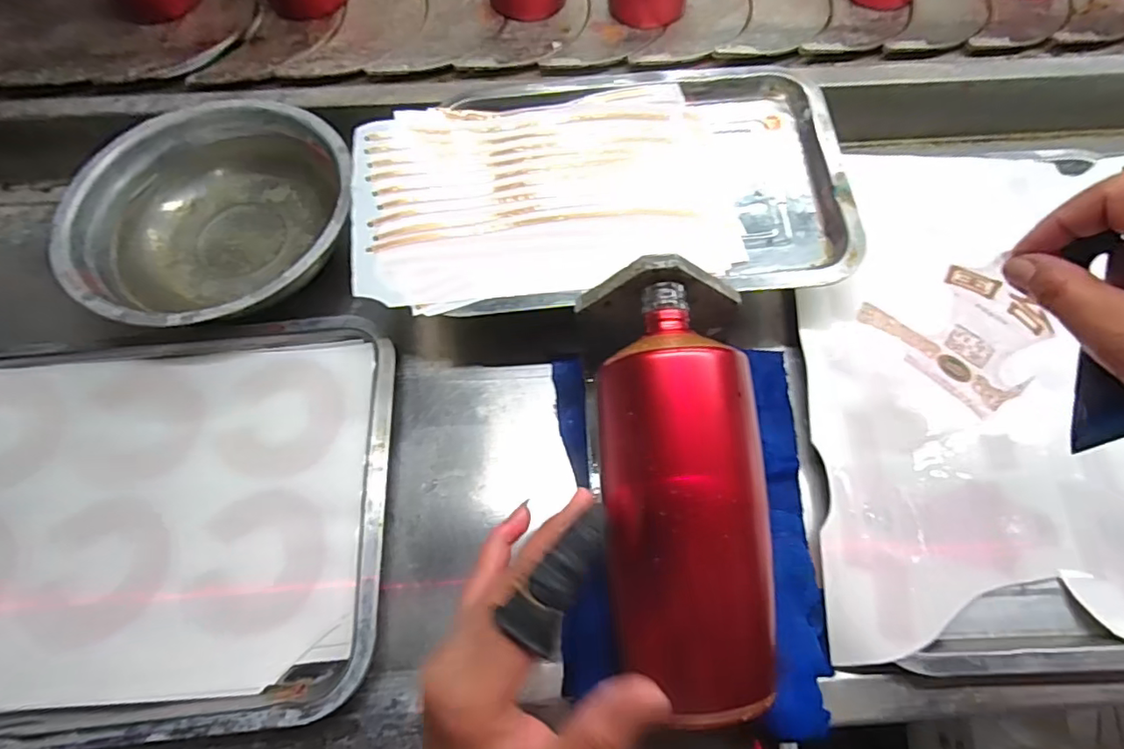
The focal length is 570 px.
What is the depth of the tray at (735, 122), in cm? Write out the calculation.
Edge pixels: (352, 214), (845, 171)
True span ≈ 35.8 cm
Span in the image = √((845 − 352)² + (214 − 171)²) = 495 px
Distance from the camera = focal length × true span ÷ span in the image = 570 × 35.8 ÷ 495 = 41.2 cm
